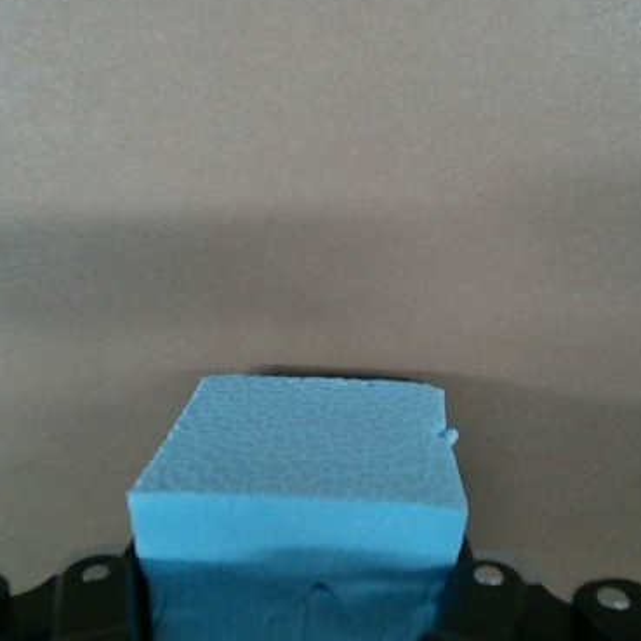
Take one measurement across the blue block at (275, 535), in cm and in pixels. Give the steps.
Real span ≈ 5.9 cm
Edge pixels: (134, 535), (462, 535)
Apparent span = 462 - 134 = 328 px
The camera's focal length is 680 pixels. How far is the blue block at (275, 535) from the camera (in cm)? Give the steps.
Distance from the camera = focal length * real span / apparent span = 680 * 5.9 / 328 = 12.2 cm
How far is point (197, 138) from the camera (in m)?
0.160
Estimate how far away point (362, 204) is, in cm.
16.0
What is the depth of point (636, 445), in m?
0.166
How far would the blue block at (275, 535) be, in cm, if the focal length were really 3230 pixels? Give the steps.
Distance from the camera = focal length * real span / apparent span = 3230 * 5.9 / 328 = 58.1 cm
